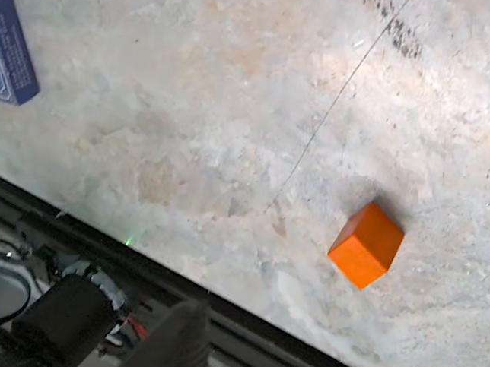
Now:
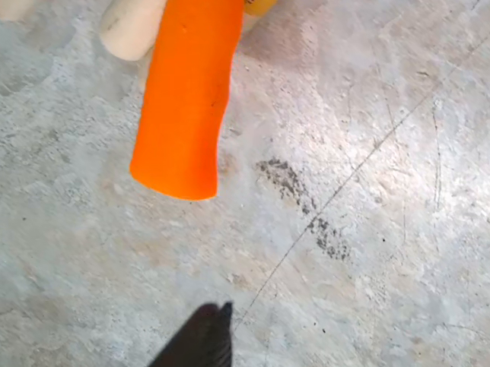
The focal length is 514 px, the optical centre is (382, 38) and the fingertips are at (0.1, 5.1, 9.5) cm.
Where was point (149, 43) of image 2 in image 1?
out of view
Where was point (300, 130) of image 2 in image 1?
out of view
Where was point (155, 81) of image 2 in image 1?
out of view
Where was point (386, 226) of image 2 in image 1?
[455, 23]
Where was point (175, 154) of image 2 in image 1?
out of view
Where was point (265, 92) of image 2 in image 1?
out of view
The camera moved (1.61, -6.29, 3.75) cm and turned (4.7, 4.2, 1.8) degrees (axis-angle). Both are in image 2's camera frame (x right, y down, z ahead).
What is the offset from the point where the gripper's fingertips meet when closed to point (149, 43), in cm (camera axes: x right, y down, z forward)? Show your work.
Same point in image 1: out of view, so can't triangulate
Estimated depth ≈ 20.8 cm
Right of the camera = (x − centre x) × depth ÷ focal length = (149 − 382) × 20.8 ÷ 514 = -9.4 cm
Down from the camera = (y − centre y) × depth ÷ focal length = (43 − 38) × 20.8 ÷ 514 = 0.2 cm
From the fingertips = (right, down, depth) − fingertips = (-9.4, 0.2, 20.8) − (0.1, 5.1, 9.5) = (-9.5, -4.9, 11.3) cm
Would closing now pinch that exact spot? no
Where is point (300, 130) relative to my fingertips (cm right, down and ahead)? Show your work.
Same point in image 1: out of view, so can't triangulate
Estimated depth ≈ 22.1 cm
Right of the camera ≈ -3.5 cm
Down from the camera ≈ 3.7 cm
From the fingertips = (right, down, depth) − fingertips = (-3.5, 3.7, 22.1) − (0.1, 5.1, 9.5) = (-3.6, -1.4, 12.6) cm
Would closing now pinch that exact spot? no
